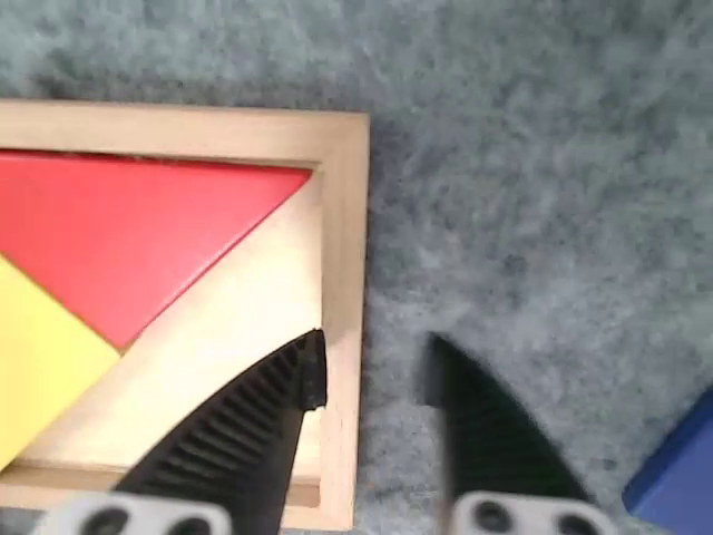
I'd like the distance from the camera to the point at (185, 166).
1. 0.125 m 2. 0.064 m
1. 0.125 m

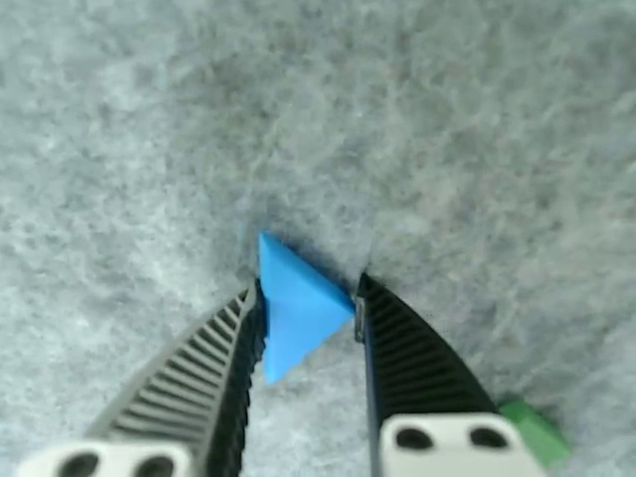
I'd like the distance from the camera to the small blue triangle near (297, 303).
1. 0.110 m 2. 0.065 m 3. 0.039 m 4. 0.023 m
1. 0.110 m

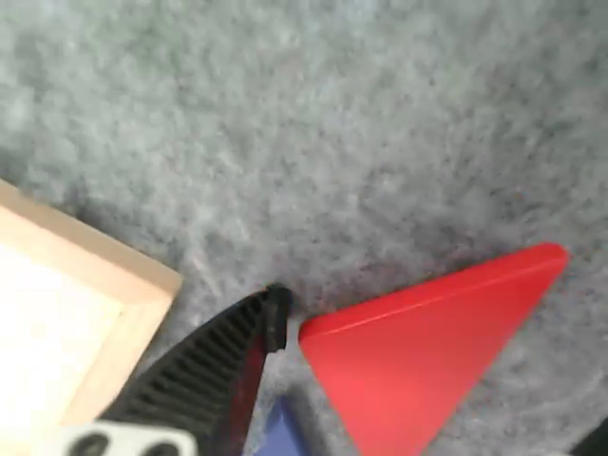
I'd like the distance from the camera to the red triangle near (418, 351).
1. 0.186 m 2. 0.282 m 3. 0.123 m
3. 0.123 m

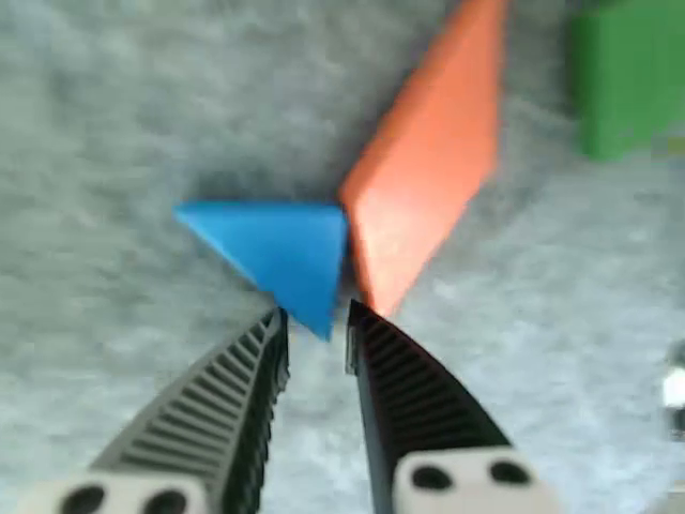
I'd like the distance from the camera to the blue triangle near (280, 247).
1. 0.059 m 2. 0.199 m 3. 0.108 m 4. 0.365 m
3. 0.108 m

